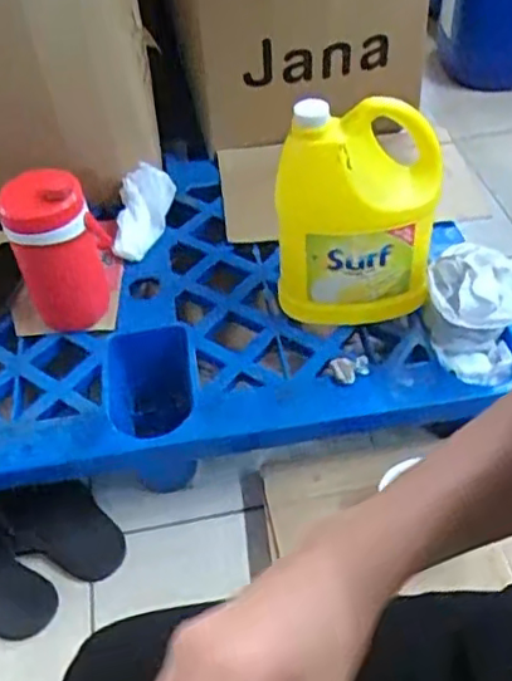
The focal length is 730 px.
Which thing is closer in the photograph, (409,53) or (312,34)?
(312,34)

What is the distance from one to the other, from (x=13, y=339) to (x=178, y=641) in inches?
32.73

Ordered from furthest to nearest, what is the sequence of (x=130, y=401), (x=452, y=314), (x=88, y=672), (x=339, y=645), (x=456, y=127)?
1. (x=456, y=127)
2. (x=130, y=401)
3. (x=452, y=314)
4. (x=88, y=672)
5. (x=339, y=645)

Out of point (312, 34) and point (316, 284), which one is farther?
point (312, 34)

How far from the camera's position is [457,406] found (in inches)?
36.44

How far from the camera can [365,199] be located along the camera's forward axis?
0.856 meters

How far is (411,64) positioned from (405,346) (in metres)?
0.554

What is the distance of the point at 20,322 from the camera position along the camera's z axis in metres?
1.150

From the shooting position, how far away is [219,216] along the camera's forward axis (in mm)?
1281

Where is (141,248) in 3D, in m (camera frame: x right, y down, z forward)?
(-0.179, -0.145, 1.134)

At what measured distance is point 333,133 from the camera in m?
0.829

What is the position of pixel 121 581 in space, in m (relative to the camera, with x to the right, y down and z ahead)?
(-0.172, 0.307, 0.940)

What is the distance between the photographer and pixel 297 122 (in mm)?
824

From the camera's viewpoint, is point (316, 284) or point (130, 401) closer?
point (316, 284)

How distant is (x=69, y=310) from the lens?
1179 mm

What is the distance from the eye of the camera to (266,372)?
0.980 m

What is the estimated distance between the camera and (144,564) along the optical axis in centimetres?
95.3

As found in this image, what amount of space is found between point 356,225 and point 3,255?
1.811 feet

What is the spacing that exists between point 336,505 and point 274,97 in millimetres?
681

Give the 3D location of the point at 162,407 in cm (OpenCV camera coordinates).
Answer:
(-13.8, 9.9, 108.1)

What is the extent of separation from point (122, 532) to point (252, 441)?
0.220m

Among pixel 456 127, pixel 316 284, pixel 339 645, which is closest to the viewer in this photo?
pixel 339 645

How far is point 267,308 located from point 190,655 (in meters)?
0.792
